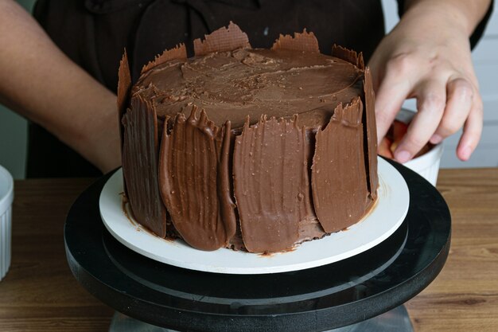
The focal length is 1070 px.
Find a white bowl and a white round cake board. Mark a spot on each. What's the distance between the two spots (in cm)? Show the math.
White bowl: at (426, 158), depth ≈ 92.7 cm
White round cake board: at (262, 263), depth ≈ 68.4 cm
Offset in the image plane ≈ 16.0 cm
Depth offset = 92.7 − 68.4 = 24.3 cm
Total distance = √(offset in the image plane² + depth offset²) = √(16.0² + 24.3²) = 29.1 cm
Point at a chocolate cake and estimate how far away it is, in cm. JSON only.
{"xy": [249, 142], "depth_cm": 67.1}
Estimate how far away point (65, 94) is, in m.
0.998
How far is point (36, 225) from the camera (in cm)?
95.4
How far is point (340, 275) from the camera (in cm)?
68.7
